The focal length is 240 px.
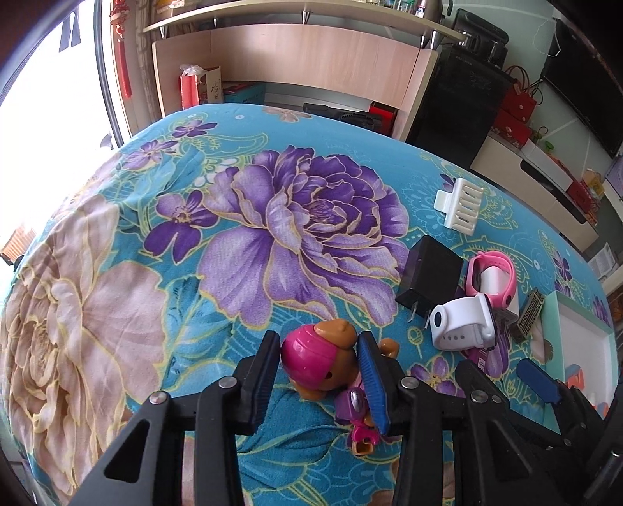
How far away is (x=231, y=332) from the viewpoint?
14.0cm

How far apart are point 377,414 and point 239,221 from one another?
169 mm

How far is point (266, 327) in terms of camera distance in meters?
0.144

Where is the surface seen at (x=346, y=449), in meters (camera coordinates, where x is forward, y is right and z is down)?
(0.111, 0.017, 0.101)

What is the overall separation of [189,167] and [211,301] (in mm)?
164

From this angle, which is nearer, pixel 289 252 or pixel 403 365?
pixel 403 365

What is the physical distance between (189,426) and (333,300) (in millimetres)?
120

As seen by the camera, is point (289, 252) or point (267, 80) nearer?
point (289, 252)

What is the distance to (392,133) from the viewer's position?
1083mm

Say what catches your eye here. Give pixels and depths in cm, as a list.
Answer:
- blue flowery cloth (156, 273): 15.2 cm
- pink helmet (322, 361): 10.9 cm

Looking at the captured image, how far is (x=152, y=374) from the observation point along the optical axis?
0.115 meters

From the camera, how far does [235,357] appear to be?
13.3cm

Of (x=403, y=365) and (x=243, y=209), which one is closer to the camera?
(x=403, y=365)

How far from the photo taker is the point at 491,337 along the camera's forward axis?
0.117m

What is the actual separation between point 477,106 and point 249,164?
3.738 ft

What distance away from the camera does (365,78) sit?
914mm

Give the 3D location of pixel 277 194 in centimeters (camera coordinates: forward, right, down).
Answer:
(20.9, -3.6, -7.4)

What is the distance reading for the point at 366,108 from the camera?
118.5cm
